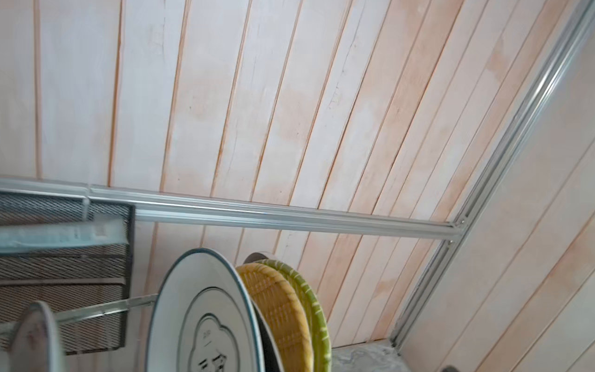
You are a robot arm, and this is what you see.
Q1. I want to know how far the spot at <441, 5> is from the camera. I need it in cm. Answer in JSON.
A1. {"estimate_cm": 51.3}

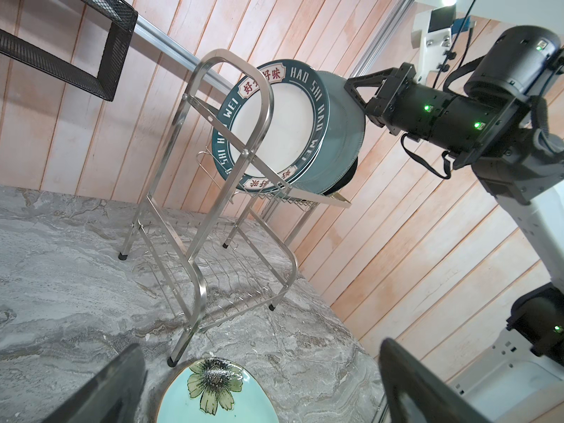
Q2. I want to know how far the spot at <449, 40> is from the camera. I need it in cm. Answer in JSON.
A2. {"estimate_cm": 32.3}

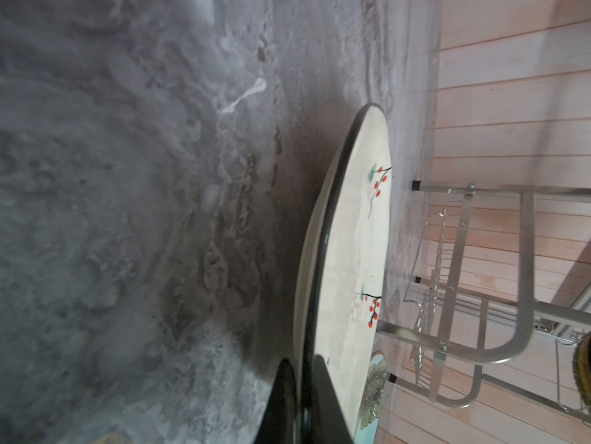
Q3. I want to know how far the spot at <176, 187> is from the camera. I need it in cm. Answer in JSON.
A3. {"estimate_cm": 8.1}

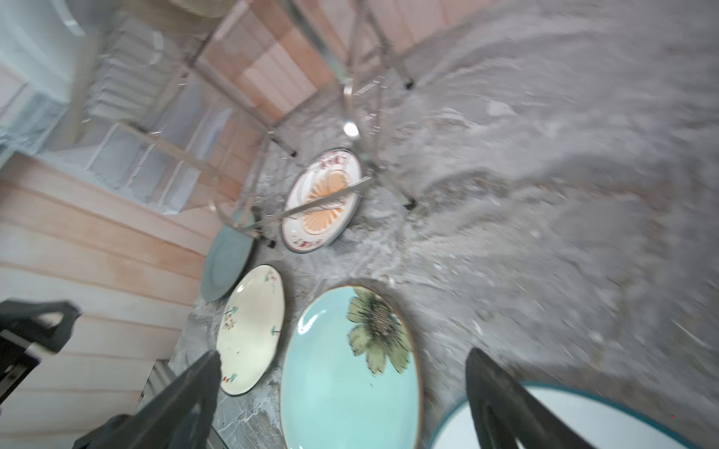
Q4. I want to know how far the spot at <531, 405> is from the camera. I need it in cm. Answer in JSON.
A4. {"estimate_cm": 6.9}

